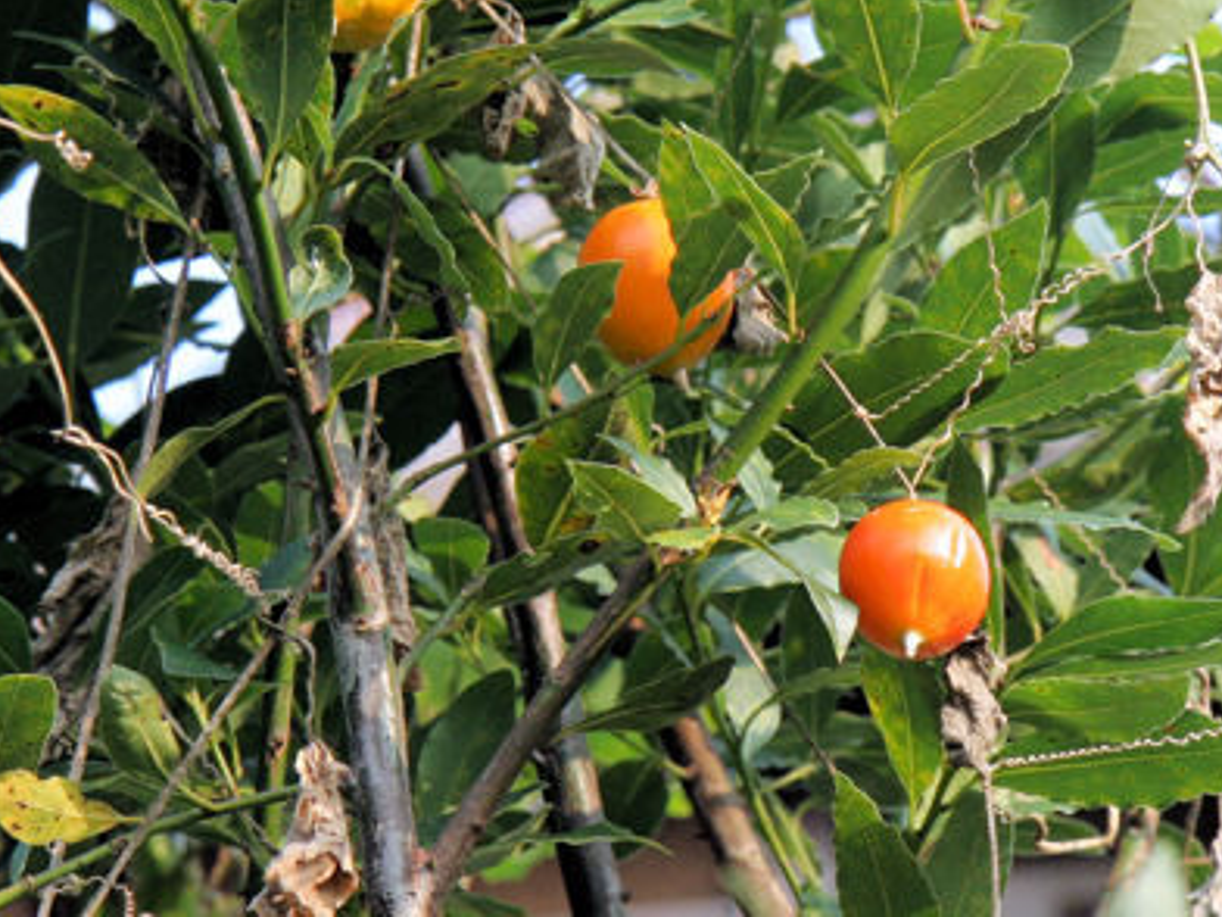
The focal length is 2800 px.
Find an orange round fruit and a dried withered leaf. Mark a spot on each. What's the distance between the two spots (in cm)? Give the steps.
Orange round fruit: at (649, 288), depth: about 89.4 cm
Dried withered leaf: at (1217, 388), depth: about 84.4 cm
Offset across the image: about 17.6 cm
Depth offset = 89.4 - 84.4 = 5.0 cm
Straight-line distance = sqrt(offset across the image^2 + depth offset^2) = sqrt(17.6^2 + 5.0^2) = 18.3 cm
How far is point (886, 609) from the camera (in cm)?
83.9
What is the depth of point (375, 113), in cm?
84.7
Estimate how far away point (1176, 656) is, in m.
0.952
